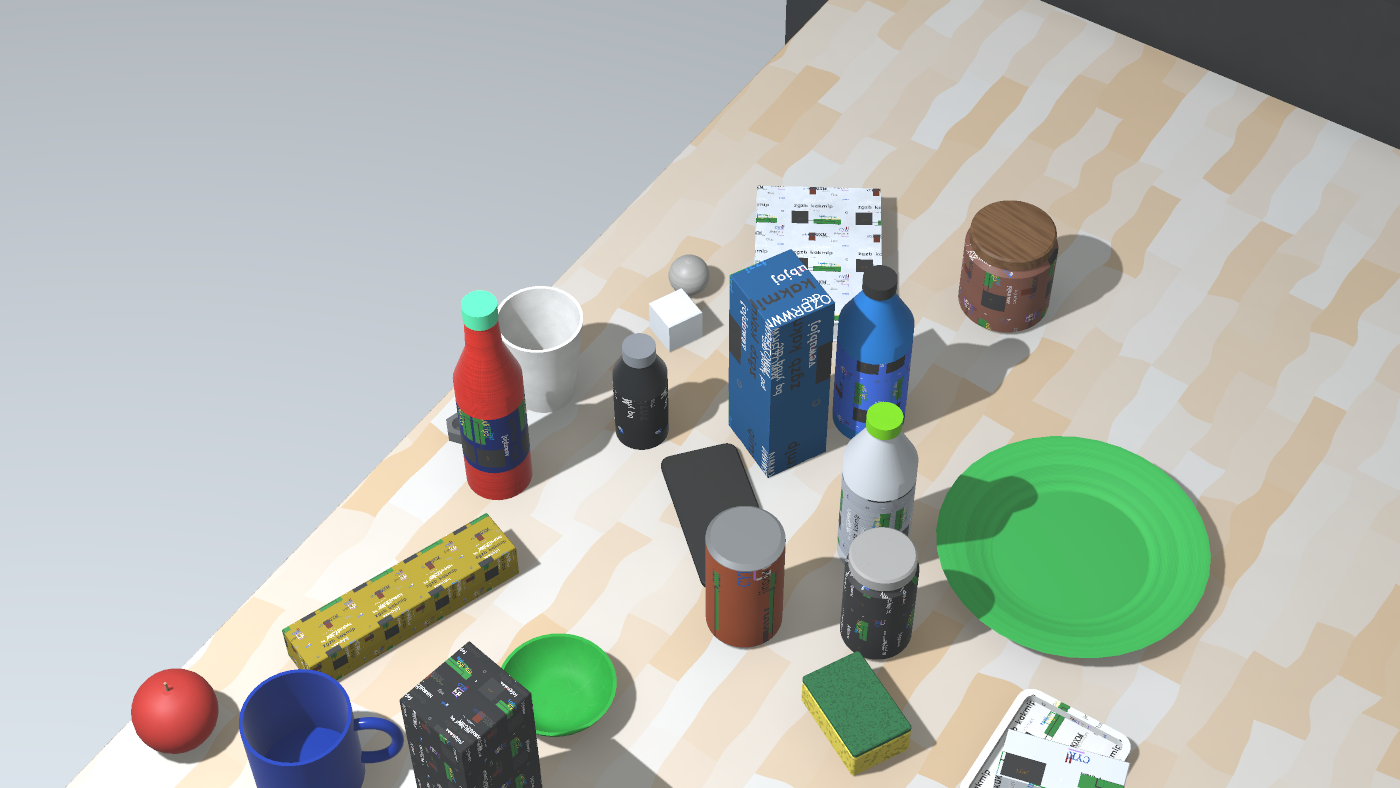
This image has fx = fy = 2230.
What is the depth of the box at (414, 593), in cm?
190.4
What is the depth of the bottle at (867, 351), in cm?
195.9
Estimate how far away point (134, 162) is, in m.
3.45
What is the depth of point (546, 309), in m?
2.05
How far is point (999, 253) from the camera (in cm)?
205.2
